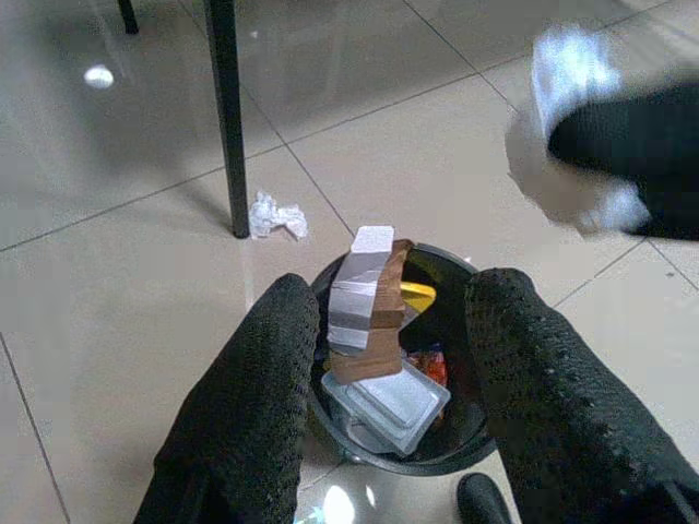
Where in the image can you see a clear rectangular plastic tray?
[393, 404]

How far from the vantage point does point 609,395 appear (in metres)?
0.06

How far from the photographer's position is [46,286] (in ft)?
2.18

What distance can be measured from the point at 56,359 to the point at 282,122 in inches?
22.68

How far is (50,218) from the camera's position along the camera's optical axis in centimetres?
71.7

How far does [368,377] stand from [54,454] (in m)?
0.42

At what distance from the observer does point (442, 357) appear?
61.5cm

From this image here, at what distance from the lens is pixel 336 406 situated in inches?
22.85

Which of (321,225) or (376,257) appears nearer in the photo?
(376,257)

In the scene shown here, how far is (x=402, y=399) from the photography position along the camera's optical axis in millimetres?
580

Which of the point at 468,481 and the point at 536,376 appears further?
the point at 468,481

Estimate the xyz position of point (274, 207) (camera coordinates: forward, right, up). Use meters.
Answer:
(0.800, -0.141, 0.095)

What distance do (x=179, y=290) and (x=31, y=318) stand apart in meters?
0.21

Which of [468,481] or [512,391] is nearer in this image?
[512,391]

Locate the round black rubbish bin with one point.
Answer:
(437,459)

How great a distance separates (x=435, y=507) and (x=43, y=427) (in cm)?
54.2

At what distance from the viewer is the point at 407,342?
0.64 m

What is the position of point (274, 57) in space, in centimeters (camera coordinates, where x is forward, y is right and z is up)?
(98.2, -17.5, 45.4)

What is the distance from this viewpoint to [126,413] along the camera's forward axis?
60.1 centimetres

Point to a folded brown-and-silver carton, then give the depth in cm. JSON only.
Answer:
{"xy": [367, 307], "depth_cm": 51.3}
